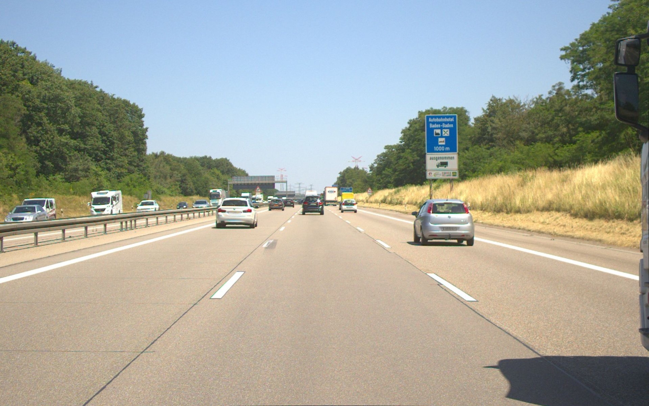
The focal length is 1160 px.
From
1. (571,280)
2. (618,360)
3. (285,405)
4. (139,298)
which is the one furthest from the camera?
(571,280)

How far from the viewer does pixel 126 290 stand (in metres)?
18.5

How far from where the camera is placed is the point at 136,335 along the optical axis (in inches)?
498

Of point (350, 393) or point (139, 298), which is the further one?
point (139, 298)

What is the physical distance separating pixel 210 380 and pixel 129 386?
0.69 m

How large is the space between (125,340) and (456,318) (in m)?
4.48

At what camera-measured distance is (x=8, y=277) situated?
69.5ft

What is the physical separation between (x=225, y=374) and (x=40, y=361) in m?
1.86

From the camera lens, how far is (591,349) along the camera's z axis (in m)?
11.8

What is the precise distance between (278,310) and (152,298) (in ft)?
8.03

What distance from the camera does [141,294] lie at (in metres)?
17.8

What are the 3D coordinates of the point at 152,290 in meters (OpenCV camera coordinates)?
(-2.73, 1.45, 18.58)

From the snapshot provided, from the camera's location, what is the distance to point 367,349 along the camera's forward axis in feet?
38.2

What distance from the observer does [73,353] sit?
36.8 feet

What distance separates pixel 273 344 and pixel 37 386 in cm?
322

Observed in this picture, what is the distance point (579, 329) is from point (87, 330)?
574cm

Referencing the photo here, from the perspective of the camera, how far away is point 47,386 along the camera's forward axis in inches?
363

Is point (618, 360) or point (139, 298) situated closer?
point (618, 360)

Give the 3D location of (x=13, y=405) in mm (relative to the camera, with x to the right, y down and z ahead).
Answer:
(-2261, 1496, 8462)

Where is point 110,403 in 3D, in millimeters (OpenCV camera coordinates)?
(-1564, 1497, 8554)

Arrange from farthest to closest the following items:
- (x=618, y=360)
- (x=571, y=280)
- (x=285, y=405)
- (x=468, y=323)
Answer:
1. (x=571, y=280)
2. (x=468, y=323)
3. (x=618, y=360)
4. (x=285, y=405)

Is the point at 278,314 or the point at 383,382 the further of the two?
the point at 278,314

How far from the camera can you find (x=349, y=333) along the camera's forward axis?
1305 cm
